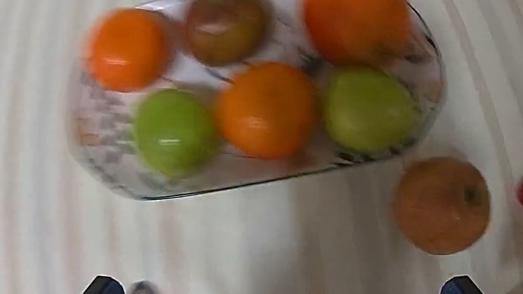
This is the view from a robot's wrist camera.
Suppose a light puff of air blows the apple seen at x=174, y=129 slightly toward the camera's right. Do the apple and the brown fruit seen at x=442, y=196 end up closer together or further apart?
closer together
Viewing this photo the right way up, on which side of the orange seen at x=269, y=112 does the apple appear: right or left?
left
Suppose the brown fruit seen at x=442, y=196 is dragged straight away from the orange seen at x=269, y=112. Which way does it move in the camera's view, left or right?
right
A horizontal line sweeps up the photo from the bottom edge. Which of the brown fruit seen at x=442, y=196 or the apple does it touch first?
the brown fruit
